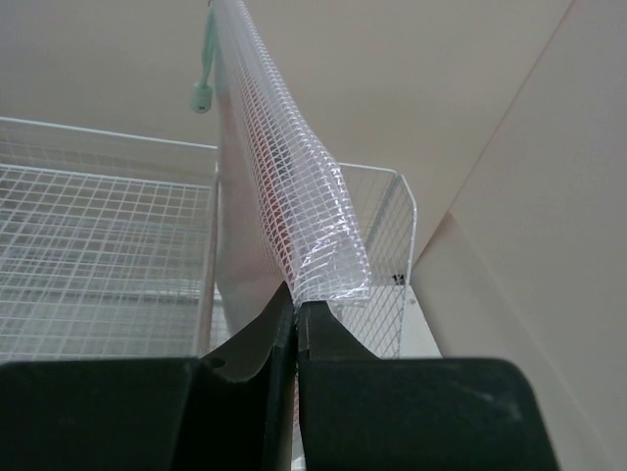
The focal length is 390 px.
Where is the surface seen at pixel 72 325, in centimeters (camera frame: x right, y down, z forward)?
(-28.7, 10.3, 45.4)

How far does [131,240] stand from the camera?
449 millimetres

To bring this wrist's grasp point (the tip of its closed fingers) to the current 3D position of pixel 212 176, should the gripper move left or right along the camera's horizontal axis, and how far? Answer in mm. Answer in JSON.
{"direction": "left", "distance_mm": 101}

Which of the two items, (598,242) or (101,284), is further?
(101,284)

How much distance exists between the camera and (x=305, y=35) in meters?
0.35

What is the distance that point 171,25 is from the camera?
32.4cm

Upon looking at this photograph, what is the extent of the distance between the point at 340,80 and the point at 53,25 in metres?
0.25

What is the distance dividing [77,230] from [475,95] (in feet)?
1.53

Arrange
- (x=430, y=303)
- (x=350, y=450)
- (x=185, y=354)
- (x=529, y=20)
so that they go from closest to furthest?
(x=350, y=450), (x=529, y=20), (x=185, y=354), (x=430, y=303)

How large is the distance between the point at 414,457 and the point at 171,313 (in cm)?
50.8

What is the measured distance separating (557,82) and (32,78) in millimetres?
498

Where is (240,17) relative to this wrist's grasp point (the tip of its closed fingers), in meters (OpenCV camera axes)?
(-0.031, -0.127, 0.038)

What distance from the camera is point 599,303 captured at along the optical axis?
1.133 feet

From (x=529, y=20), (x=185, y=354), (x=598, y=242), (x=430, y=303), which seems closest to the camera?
(x=598, y=242)

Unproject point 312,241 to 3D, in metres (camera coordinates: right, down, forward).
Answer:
(-0.001, 0.001, 0.127)

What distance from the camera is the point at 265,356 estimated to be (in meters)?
0.08

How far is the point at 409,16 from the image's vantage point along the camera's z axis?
35.3 centimetres

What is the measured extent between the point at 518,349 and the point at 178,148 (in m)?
0.42

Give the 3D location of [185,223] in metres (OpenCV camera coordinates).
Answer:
(-0.144, -0.017, 0.430)

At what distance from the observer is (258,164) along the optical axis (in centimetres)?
15.0

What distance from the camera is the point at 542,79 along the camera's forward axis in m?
0.41

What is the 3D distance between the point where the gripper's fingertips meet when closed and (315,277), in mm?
27

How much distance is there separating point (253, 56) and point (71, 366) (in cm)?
16.7

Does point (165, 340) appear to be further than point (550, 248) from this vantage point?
Yes

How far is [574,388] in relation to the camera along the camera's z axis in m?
0.36

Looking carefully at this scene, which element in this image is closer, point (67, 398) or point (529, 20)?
point (67, 398)

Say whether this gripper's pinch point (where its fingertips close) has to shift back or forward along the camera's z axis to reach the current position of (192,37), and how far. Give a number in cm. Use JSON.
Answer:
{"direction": "forward", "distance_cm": 18.5}
